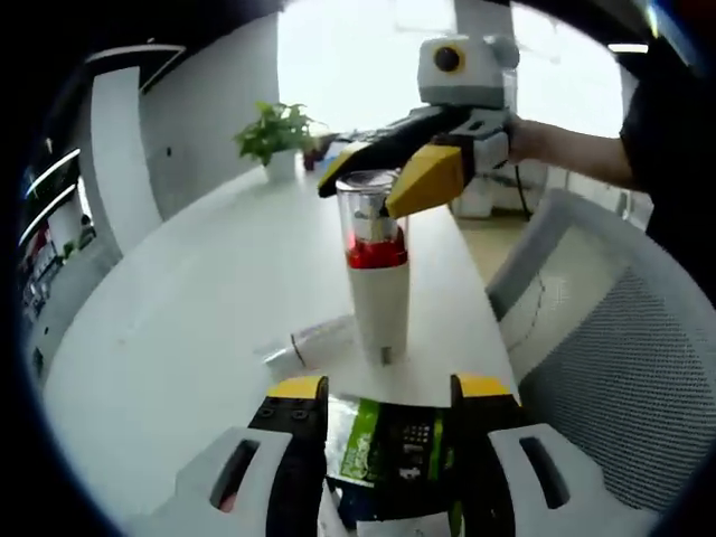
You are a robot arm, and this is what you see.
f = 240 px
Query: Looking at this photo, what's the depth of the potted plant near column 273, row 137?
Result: About 29.5 inches
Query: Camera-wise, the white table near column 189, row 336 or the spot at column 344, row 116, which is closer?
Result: The white table near column 189, row 336
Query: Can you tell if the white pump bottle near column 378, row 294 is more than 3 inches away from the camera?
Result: Yes
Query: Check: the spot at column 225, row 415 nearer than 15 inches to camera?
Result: Yes
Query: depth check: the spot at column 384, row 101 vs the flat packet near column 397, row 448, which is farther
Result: The spot at column 384, row 101
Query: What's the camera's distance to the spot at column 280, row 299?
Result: About 11.6 inches
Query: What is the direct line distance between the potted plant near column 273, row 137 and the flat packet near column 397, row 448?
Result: About 39.5 inches
